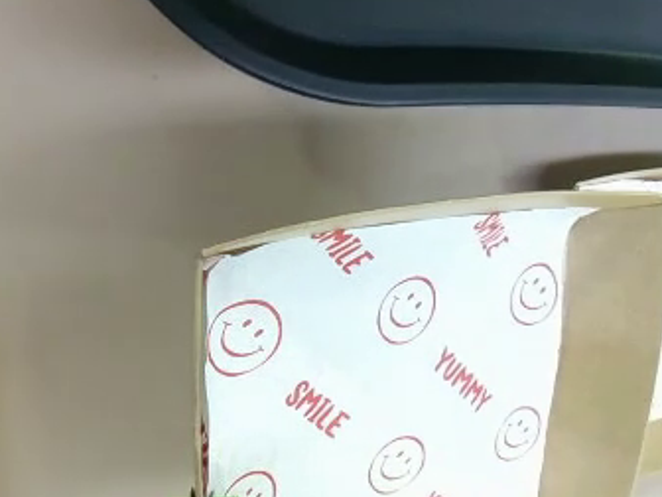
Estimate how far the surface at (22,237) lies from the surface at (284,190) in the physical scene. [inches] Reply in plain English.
Best guess: 4 inches.
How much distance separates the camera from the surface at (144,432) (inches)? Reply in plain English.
About 12 inches.
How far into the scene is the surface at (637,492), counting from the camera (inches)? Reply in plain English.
The surface at (637,492) sits about 14 inches away.
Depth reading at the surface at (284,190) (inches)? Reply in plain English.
Around 12 inches.
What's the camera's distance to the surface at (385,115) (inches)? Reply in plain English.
Estimated at 12 inches.
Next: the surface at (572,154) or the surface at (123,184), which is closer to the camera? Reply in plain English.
That would be the surface at (123,184).
